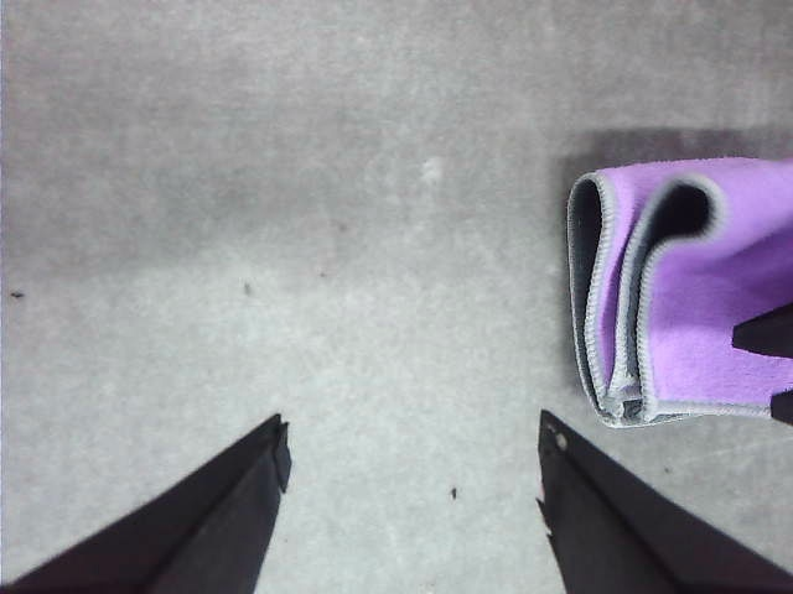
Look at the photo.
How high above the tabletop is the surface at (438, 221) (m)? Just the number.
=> 0.000
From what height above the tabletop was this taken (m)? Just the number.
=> 0.221
